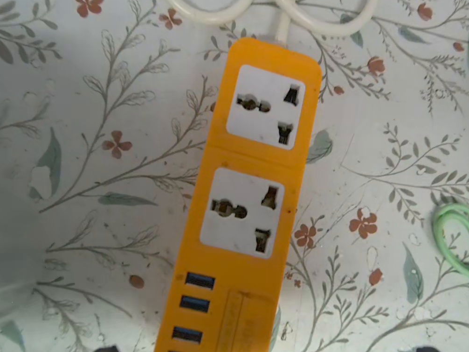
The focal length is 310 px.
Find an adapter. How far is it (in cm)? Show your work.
Pixel: (212, 344)
Opposite edges: (188, 213), (288, 236)
Size in pixels = √((288 − 188)² + (236 − 213)²) = 103 px
Real size ≈ 4.5 cm
Depth = focal length × real size ÷ size in pixels = 310 × 4.5 ÷ 103 = 13.5 cm
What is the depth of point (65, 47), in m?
0.170
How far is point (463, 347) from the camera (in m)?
0.178
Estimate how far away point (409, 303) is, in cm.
17.7
